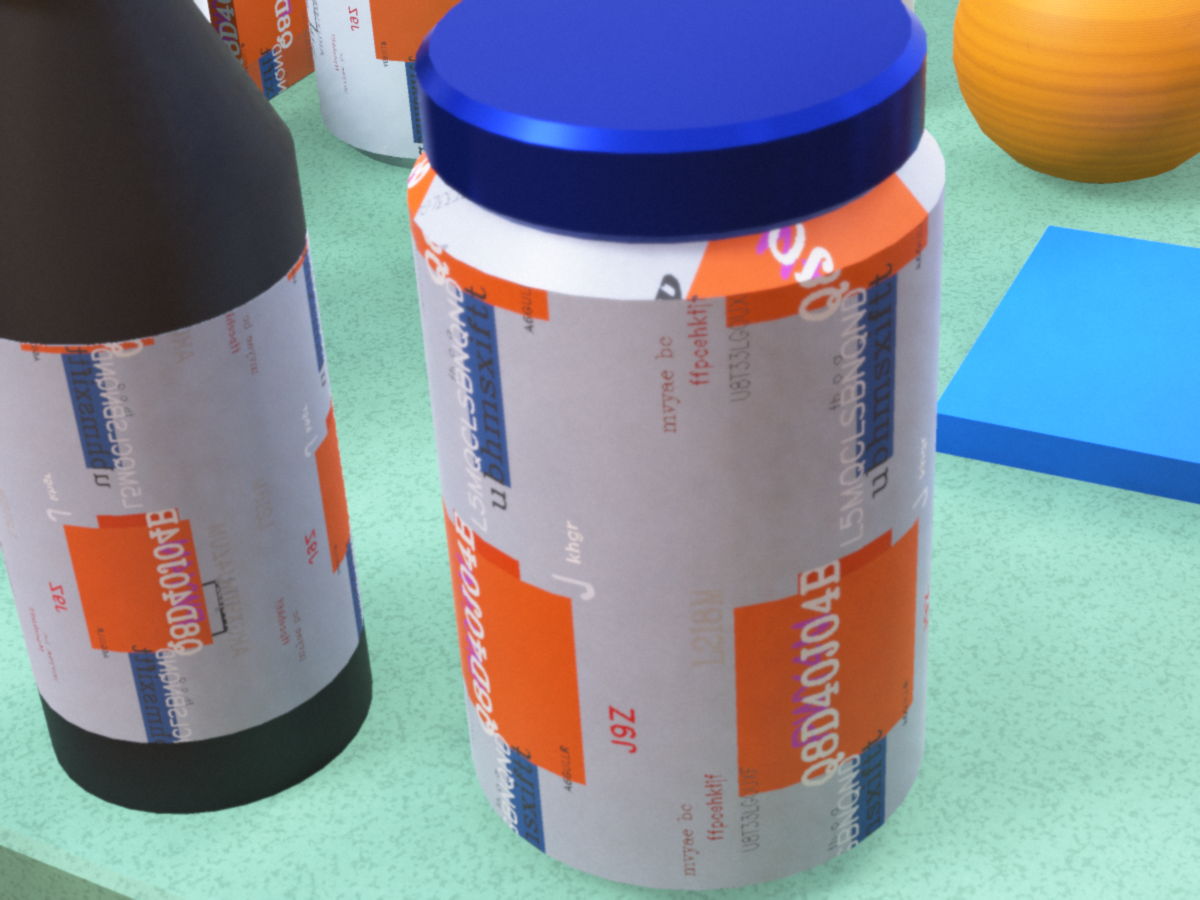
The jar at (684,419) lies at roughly ten inches from the camera.
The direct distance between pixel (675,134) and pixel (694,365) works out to one inch.
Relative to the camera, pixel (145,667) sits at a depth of thirteen inches.
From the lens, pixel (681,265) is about ten inches away.
